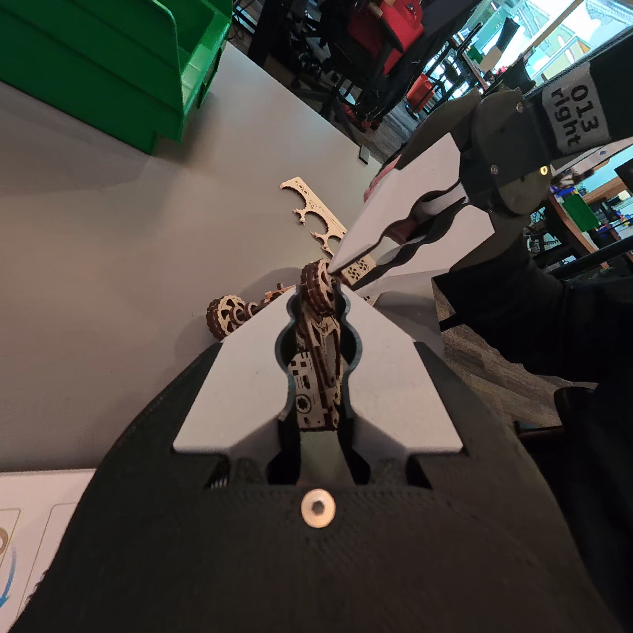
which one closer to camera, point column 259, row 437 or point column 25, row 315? point column 259, row 437
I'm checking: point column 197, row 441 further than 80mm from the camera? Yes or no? no
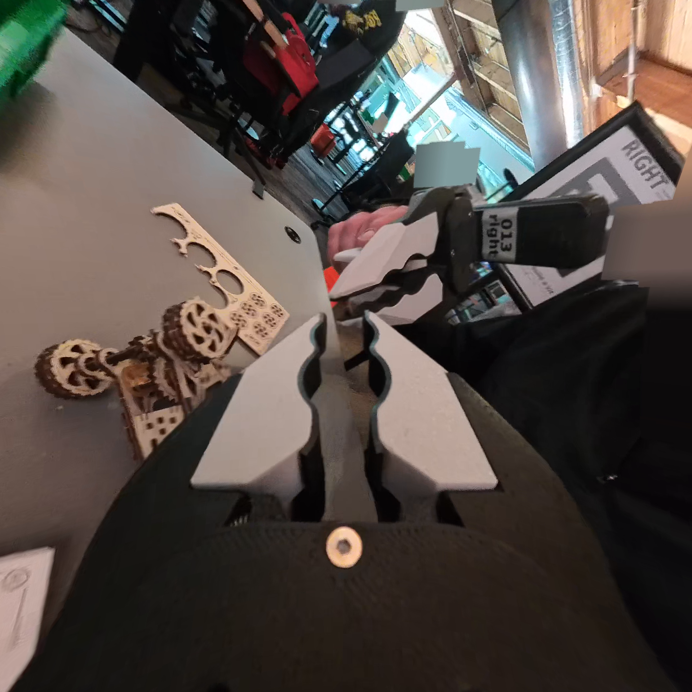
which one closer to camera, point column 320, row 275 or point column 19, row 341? point column 19, row 341
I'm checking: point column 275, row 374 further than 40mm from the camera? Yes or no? yes
